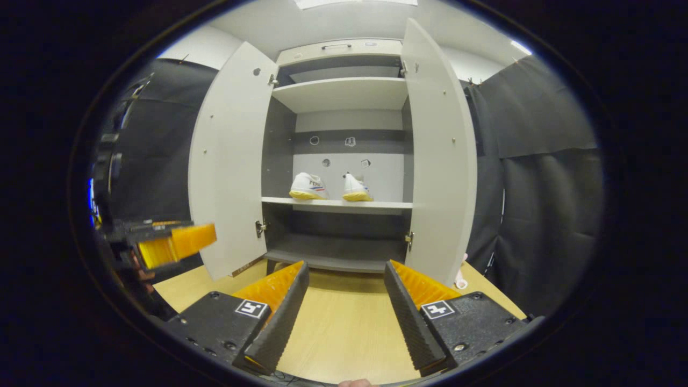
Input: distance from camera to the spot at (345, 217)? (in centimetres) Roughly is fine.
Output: Its depth is about 72 cm.
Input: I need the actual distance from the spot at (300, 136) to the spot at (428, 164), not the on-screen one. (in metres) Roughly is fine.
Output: Around 0.62 m.
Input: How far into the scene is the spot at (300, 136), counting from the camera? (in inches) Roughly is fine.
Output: Estimated at 29 in.
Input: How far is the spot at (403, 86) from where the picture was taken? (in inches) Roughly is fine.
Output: 17 in, roughly.
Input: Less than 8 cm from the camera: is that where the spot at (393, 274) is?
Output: No.
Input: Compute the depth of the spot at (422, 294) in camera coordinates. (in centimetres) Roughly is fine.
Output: I'd estimate 9 cm.
